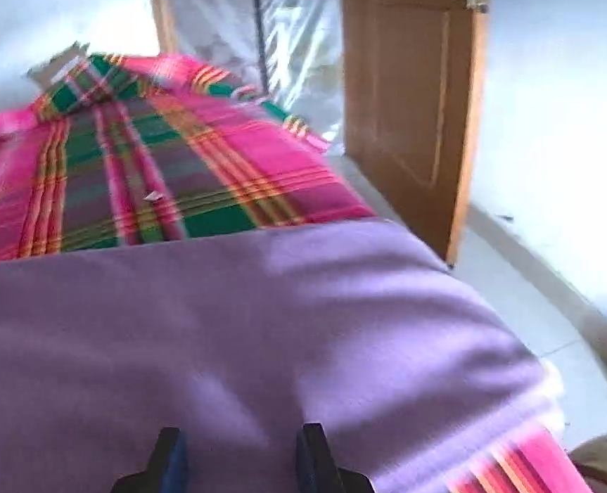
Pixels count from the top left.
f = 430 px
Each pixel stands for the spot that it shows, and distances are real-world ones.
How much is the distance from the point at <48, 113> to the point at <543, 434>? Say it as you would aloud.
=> six hundred thirty-eight millimetres
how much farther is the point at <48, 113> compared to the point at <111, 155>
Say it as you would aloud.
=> one hundred forty-one millimetres
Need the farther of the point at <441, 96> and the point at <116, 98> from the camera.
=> the point at <441, 96>
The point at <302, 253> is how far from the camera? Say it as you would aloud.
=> two hundred one millimetres
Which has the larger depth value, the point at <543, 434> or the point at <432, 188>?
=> the point at <432, 188>
